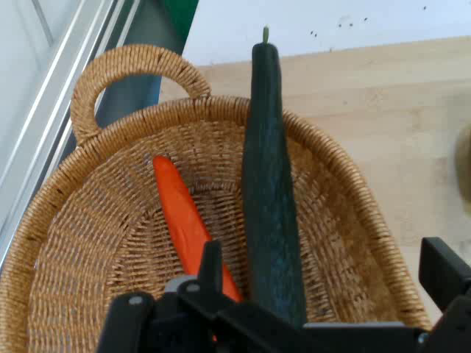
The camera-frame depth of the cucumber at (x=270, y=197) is 29 centimeters.
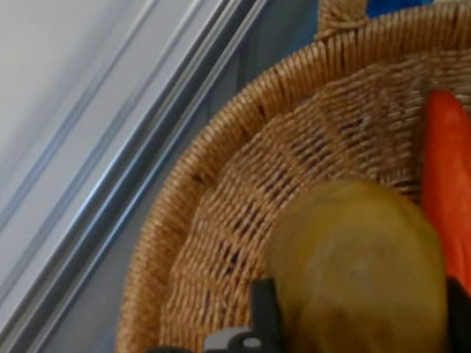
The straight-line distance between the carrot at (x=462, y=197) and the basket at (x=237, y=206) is 10 centimeters.
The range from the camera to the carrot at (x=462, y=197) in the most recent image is 29 centimeters.
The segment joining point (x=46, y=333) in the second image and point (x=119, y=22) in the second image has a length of 21 centimeters.
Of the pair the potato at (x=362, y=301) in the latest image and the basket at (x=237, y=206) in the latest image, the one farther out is the basket.
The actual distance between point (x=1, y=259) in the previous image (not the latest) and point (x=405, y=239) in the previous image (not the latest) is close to 37 centimeters.
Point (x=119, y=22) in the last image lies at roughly 47 centimeters from the camera.
